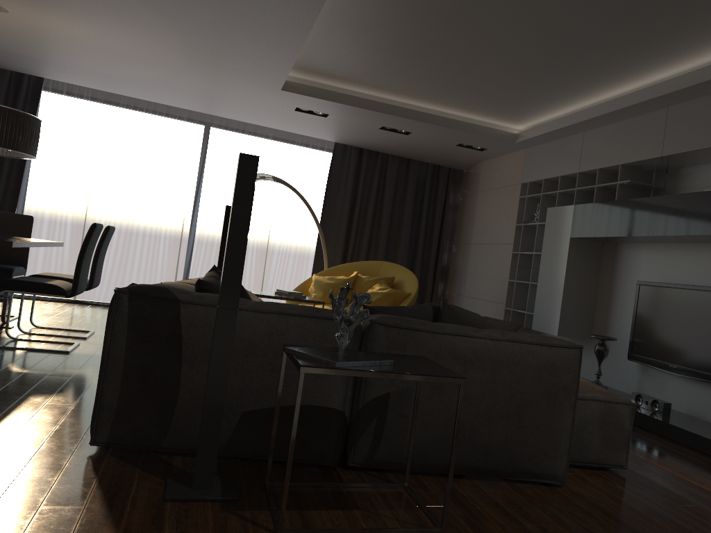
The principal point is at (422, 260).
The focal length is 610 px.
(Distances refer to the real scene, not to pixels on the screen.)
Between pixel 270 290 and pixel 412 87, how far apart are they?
3.73 metres

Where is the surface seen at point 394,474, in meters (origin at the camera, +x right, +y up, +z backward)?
(-0.13, -0.97, -2.75)

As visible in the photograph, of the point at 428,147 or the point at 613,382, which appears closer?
the point at 613,382

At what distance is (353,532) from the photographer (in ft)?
6.83

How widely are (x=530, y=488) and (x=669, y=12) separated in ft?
9.49

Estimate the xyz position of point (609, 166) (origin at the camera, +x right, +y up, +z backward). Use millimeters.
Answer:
(1679, 844, -5471)

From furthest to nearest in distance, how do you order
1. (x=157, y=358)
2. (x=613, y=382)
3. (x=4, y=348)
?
(x=613, y=382), (x=4, y=348), (x=157, y=358)

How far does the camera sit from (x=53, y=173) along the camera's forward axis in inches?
283

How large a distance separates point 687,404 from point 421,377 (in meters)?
3.41

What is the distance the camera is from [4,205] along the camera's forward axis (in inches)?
272

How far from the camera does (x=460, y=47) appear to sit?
472 centimetres

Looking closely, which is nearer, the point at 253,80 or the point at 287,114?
the point at 253,80

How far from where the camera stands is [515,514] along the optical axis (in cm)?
247

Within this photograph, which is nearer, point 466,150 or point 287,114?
point 287,114

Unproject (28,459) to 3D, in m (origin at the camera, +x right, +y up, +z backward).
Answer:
(-1.52, -0.77, -2.36)

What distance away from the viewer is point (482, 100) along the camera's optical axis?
19.7 ft

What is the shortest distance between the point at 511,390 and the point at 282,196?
6248 millimetres

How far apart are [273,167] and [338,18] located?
161 inches

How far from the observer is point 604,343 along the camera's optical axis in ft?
17.6

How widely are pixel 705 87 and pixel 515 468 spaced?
3.10 metres

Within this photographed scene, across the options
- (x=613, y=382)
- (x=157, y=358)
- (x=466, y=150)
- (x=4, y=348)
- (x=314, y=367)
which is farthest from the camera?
(x=466, y=150)

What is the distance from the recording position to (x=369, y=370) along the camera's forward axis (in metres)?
2.09

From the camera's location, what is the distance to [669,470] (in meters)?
3.46
